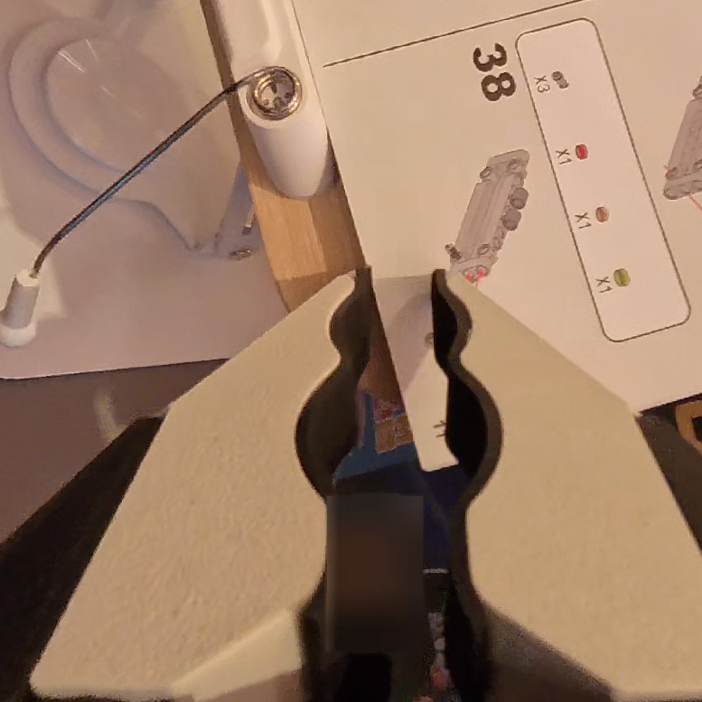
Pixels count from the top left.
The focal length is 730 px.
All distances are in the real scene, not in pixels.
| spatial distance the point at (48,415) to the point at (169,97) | 155 millimeters |
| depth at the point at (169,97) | 340 millimeters |
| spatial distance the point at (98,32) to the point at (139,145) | 55 millimeters |
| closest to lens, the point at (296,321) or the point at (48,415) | the point at (296,321) |
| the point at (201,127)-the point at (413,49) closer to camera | the point at (413,49) |
